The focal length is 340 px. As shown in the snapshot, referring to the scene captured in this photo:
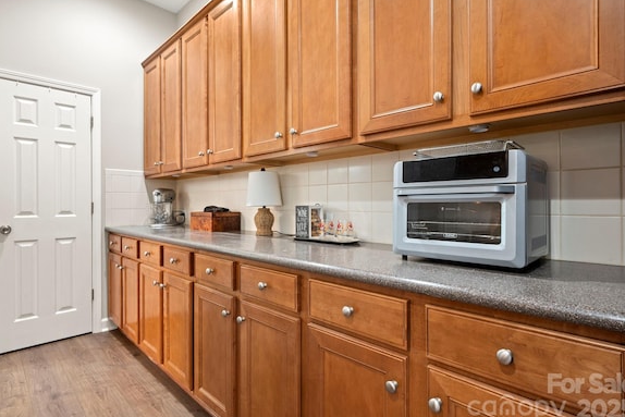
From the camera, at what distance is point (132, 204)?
308 centimetres

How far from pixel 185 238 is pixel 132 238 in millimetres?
799

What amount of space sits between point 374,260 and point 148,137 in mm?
2665

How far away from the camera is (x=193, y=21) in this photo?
94.0 inches

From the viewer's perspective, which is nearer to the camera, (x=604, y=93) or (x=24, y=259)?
(x=604, y=93)

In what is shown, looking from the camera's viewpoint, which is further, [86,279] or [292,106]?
[86,279]

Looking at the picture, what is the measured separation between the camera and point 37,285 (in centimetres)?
259

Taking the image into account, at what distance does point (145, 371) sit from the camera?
2218mm

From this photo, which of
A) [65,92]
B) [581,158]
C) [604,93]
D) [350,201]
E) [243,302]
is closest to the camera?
[604,93]

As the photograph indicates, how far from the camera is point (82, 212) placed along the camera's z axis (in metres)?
2.79

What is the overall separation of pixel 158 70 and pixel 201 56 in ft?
2.61

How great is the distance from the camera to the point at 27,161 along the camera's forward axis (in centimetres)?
252

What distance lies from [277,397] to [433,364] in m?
0.68

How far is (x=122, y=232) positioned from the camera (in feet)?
8.49

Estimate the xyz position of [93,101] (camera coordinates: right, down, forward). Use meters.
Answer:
(-1.85, -0.90, 2.83)

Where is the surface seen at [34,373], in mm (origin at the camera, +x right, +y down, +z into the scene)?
(-1799, 1069, 2187)

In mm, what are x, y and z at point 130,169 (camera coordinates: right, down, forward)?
(-1666, -359, 3073)

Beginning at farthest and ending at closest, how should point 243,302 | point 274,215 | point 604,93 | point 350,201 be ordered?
point 274,215 → point 350,201 → point 243,302 → point 604,93

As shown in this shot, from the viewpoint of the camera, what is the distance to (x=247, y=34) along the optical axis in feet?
6.31

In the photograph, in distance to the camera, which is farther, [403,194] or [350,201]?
[350,201]

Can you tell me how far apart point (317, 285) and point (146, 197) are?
2.59 metres

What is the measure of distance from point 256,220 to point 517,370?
1.66 meters

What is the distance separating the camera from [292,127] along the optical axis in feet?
5.49
